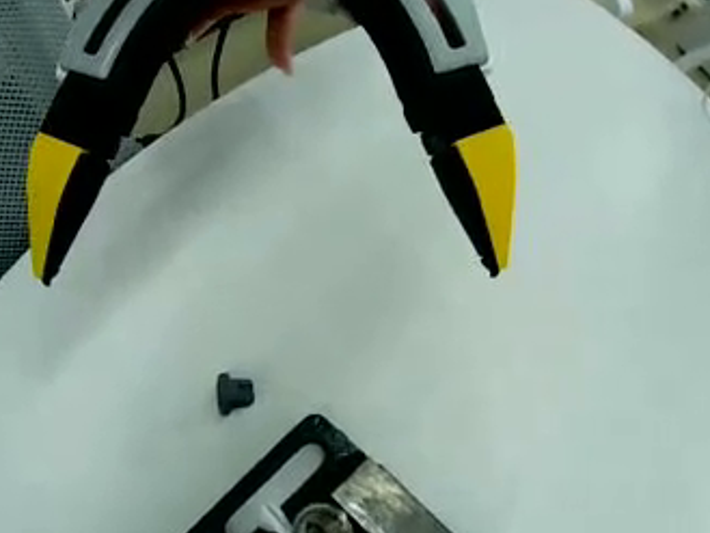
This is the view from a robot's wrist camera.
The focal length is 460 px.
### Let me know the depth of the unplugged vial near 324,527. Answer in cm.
Estimated at 13.1 centimetres.

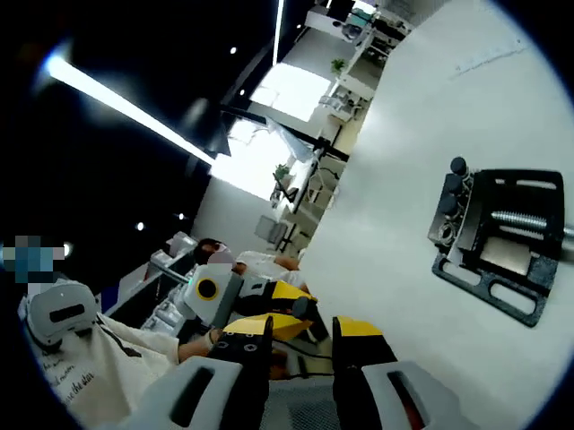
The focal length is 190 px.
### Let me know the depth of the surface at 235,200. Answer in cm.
Estimated at 363.4 centimetres.

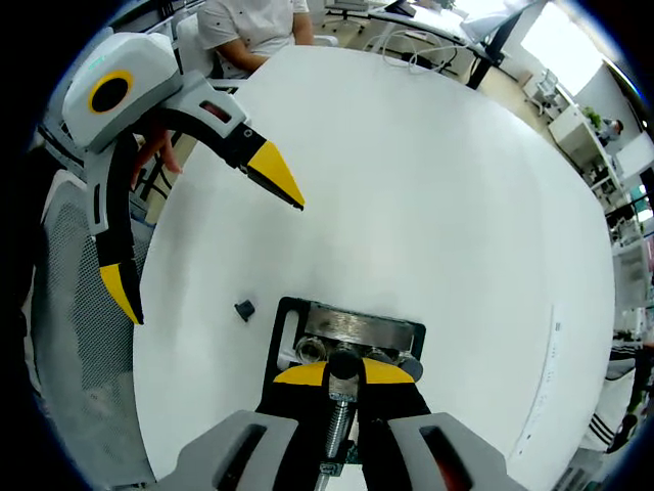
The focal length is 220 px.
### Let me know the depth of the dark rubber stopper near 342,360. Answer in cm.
Estimated at 11.8 centimetres.

